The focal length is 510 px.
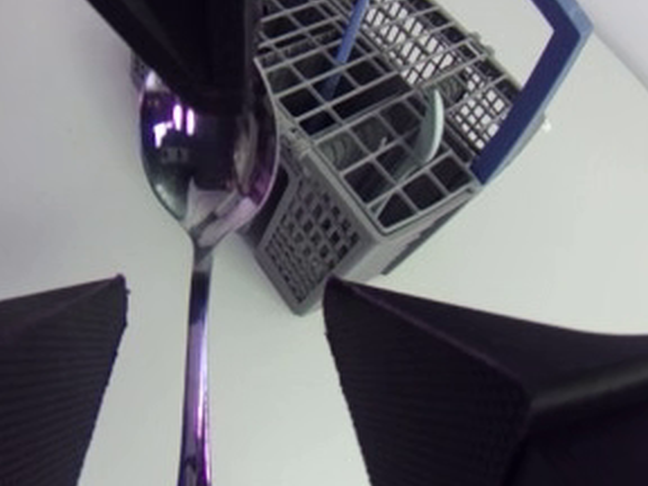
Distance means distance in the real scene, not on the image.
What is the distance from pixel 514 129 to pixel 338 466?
199 mm

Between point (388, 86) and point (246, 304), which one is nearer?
point (388, 86)

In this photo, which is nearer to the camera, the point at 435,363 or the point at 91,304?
the point at 435,363

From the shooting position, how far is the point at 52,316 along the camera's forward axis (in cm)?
7.7

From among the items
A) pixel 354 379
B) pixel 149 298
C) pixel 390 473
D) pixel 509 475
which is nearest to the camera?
pixel 509 475

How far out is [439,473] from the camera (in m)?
0.07

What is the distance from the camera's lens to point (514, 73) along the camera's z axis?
482 mm

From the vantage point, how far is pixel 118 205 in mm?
295

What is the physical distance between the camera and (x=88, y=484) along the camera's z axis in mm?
227

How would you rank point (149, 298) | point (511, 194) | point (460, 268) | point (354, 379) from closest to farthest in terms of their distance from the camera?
point (354, 379) → point (149, 298) → point (460, 268) → point (511, 194)

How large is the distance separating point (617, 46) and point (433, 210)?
0.59 metres

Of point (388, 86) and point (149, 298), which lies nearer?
point (388, 86)

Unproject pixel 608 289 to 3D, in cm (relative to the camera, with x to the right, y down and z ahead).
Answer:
(24.9, 4.9, 39.7)

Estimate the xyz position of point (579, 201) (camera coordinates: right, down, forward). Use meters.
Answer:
(0.237, -0.029, 0.430)

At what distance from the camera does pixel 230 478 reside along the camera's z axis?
0.833ft

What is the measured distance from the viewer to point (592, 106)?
1.661 ft

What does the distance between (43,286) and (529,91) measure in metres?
0.27

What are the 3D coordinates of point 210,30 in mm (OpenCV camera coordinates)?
(-17, -32, 71)

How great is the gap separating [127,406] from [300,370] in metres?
0.10

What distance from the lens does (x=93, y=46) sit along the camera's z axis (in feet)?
1.11

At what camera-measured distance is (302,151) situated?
204mm

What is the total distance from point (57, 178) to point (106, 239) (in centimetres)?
5.4

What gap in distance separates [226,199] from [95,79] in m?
0.29
